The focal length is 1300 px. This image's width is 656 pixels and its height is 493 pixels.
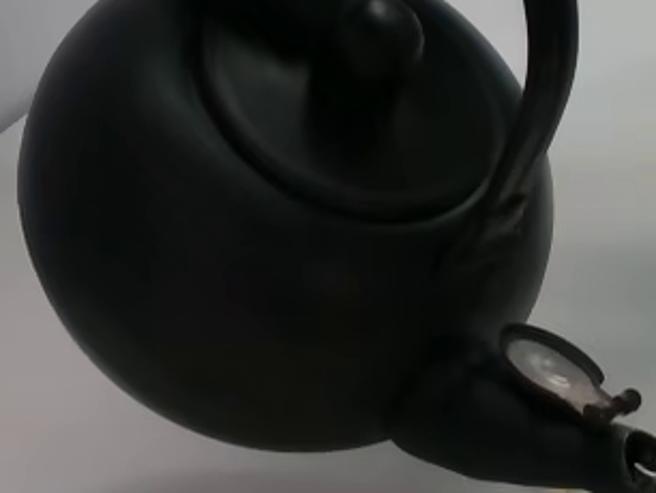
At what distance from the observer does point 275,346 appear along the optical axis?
0.862 ft

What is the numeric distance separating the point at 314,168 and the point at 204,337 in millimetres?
41

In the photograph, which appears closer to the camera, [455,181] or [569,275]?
[455,181]

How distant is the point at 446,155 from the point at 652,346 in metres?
0.189

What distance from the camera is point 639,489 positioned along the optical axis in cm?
26.3

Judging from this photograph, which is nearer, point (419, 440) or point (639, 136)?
point (419, 440)

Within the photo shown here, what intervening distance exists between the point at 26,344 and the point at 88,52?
0.231 m

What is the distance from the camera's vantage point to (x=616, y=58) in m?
0.658

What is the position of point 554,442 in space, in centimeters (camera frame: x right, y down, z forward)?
(4.4, 3.9, 26.5)

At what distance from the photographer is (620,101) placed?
2.011ft

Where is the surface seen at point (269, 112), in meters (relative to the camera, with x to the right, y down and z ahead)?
(-0.012, -0.028, 0.268)

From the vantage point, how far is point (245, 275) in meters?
0.261

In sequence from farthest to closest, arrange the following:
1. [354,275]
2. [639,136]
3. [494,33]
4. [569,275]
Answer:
[494,33]
[639,136]
[569,275]
[354,275]

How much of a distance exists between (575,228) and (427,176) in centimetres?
25.4

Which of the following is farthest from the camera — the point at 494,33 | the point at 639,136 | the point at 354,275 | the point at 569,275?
the point at 494,33

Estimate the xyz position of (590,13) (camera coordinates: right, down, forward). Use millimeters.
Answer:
(139, -125, 717)

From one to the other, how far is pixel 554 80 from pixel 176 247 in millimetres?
80

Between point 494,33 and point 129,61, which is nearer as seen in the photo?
point 129,61

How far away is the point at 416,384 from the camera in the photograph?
272 millimetres

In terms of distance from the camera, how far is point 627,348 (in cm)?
43.9

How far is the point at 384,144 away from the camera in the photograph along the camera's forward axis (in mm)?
272

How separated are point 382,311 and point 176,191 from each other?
1.89 inches

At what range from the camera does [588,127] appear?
0.591 meters
